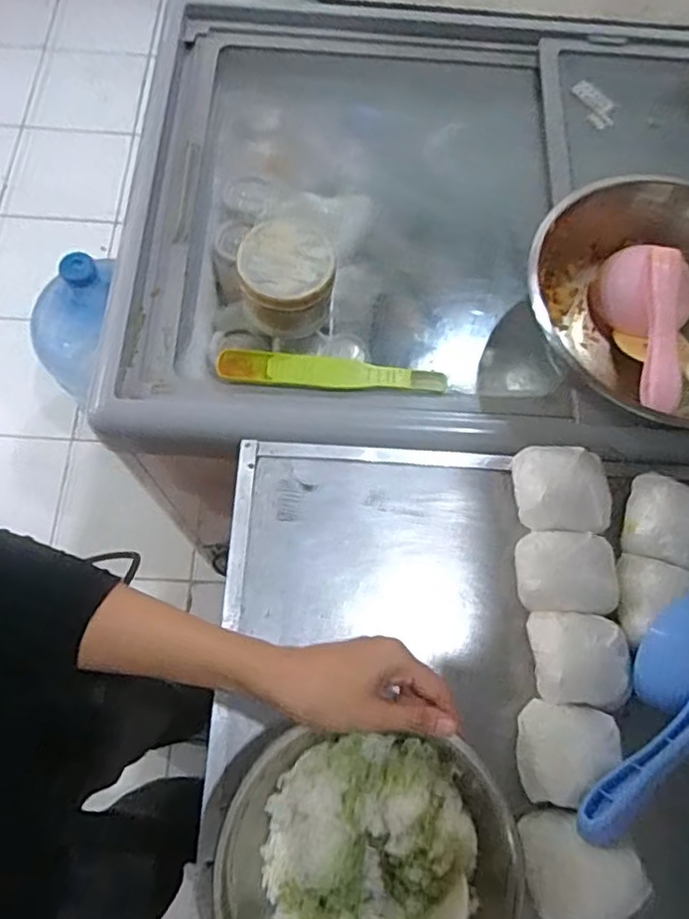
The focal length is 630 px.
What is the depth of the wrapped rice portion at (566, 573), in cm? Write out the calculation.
Edge pixels: (515, 574), (617, 575)
Physical size ~ 8.5 cm
Size in pixels = sqrt((617 - 515)**2 + (575 - 574)**2) = 102 px
Depth = focal length * physical size / size in pixels = 630 * 8.5 / 102 = 52.5 cm
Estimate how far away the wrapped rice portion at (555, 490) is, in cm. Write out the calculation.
Edge pixels: (513, 492), (610, 492)
Physical size ~ 8.4 cm
Size in pixels = 610 - 513 = 97 px
Depth = focal length * physical size / size in pixels = 630 * 8.4 / 97 = 54.6 cm
